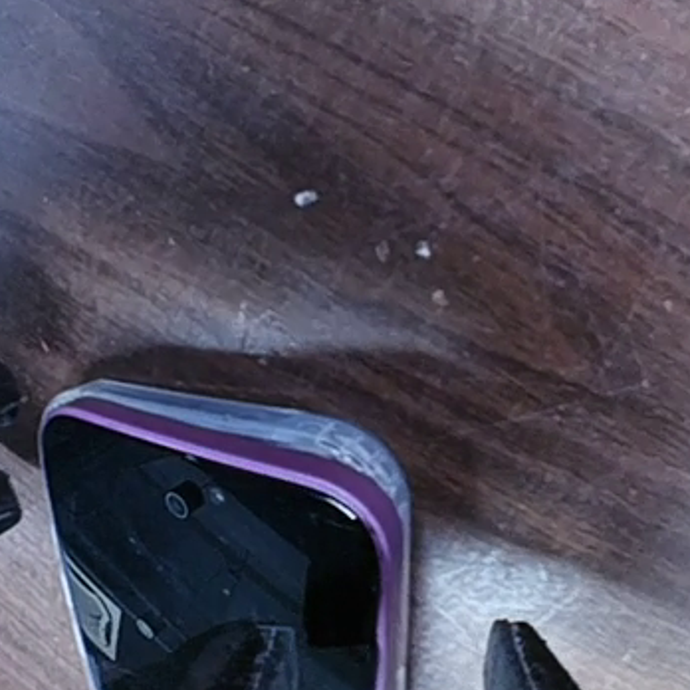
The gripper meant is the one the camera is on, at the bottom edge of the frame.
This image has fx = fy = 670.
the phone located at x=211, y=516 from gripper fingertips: 1.4 inches.
